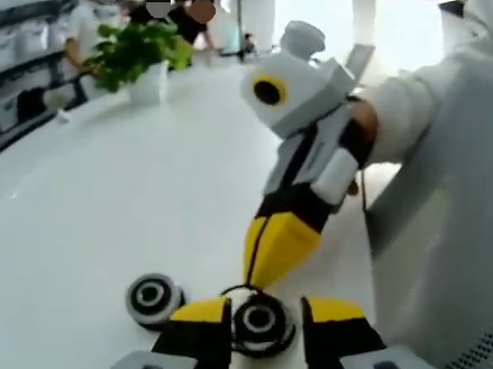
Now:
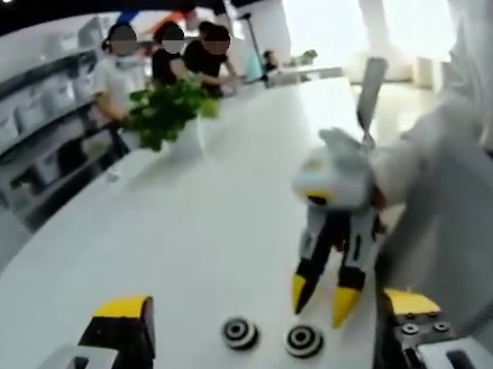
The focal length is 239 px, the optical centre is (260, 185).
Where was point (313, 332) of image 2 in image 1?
[282, 313]
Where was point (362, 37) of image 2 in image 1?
[348, 38]
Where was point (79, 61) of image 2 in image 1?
[61, 8]
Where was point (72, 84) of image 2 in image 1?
[47, 29]
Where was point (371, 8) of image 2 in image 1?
[363, 13]
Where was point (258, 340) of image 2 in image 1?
hidden
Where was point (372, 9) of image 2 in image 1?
[364, 14]
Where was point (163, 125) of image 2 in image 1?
[125, 65]
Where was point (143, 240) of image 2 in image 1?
[70, 176]
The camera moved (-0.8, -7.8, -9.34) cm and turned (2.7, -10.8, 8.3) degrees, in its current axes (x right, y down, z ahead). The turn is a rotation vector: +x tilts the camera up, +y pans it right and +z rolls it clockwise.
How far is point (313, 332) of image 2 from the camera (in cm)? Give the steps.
In image 1: (282, 313)
Lens distortion: too large to triangulate
Depth by eye ≈ 21.6 cm
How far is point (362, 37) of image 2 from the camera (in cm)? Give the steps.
In image 1: (348, 38)
Lens distortion: too large to triangulate
Depth by eye ≈ 386.0 cm
